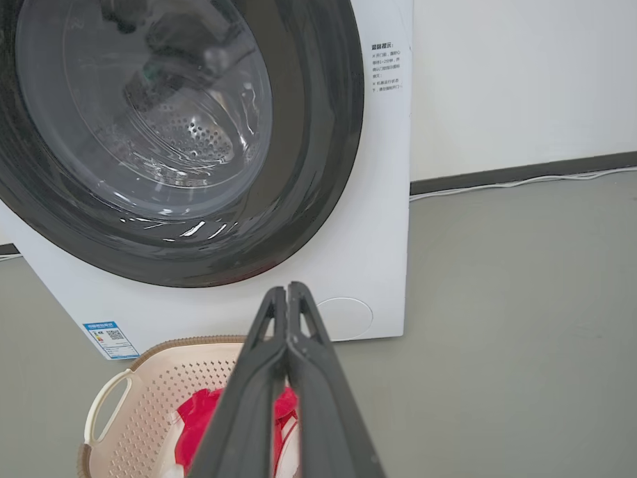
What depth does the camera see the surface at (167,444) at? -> 20.3 inches
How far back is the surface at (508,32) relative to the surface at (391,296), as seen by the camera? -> 7.2 inches
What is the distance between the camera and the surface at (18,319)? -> 31.5 inches
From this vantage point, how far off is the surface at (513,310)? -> 26.1 inches
